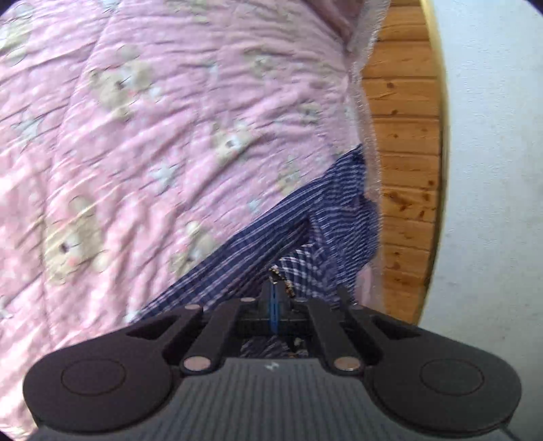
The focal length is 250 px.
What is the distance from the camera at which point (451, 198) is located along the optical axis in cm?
45.7

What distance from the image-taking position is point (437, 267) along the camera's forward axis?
1.813ft

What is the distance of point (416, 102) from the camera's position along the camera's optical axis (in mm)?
402

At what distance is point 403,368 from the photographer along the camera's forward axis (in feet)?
0.173

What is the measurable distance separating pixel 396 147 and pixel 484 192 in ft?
0.750

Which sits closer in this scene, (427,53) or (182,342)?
(182,342)

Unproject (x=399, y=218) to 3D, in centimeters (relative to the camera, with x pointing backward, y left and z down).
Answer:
(-55.7, -30.7, -2.7)

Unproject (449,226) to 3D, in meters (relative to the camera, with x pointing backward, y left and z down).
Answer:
(-0.487, -0.416, -0.009)

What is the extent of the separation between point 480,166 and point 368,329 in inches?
21.05

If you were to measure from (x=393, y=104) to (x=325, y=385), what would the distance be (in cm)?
53.9

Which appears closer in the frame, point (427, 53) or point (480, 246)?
point (427, 53)

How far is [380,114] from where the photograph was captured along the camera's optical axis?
459 millimetres

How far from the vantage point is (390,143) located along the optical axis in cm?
48.1

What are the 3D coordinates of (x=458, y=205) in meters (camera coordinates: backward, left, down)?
(-0.452, -0.419, -0.055)

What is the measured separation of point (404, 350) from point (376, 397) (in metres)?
0.020

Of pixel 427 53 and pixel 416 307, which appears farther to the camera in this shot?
pixel 416 307

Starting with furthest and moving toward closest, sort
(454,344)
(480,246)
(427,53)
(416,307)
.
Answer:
1. (416,307)
2. (480,246)
3. (427,53)
4. (454,344)

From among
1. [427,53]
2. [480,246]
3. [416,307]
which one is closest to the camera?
[427,53]

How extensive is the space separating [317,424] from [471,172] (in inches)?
22.49

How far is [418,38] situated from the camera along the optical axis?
321 mm

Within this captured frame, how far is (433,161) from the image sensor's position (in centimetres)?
44.3

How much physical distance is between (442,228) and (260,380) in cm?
60.7

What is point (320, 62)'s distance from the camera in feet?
1.036
